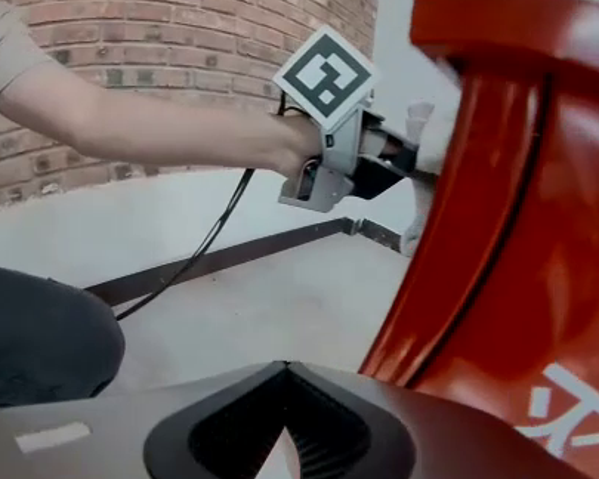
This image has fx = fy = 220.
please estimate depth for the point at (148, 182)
21.5 inches
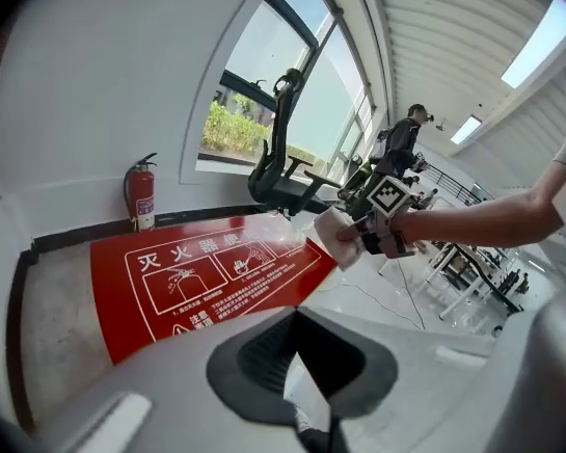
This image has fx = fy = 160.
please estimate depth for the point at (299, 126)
71.0 inches
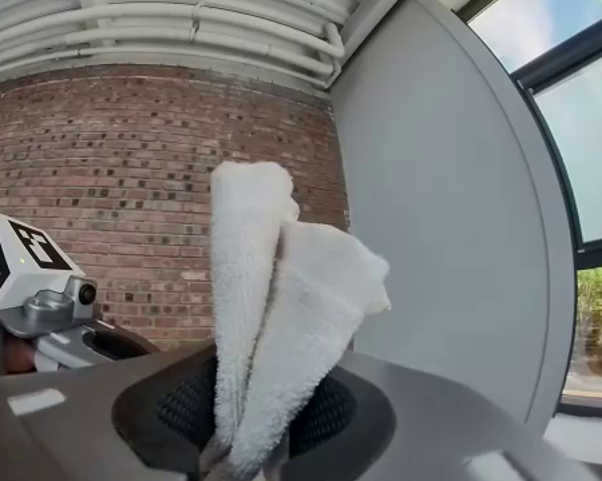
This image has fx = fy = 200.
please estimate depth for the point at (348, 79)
55.1 inches
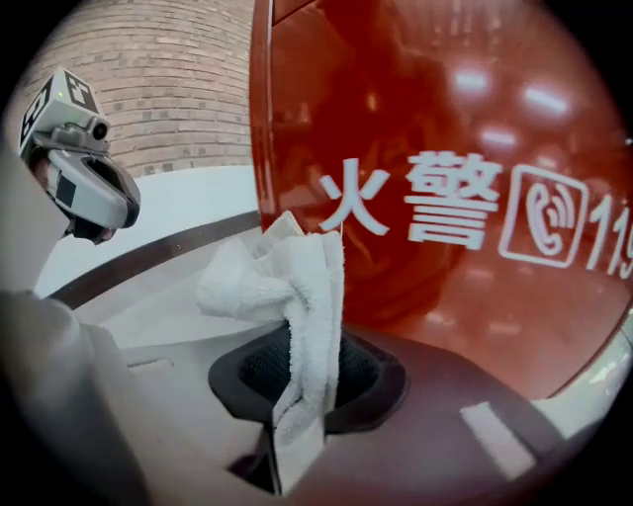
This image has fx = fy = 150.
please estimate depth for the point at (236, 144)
25.7 inches
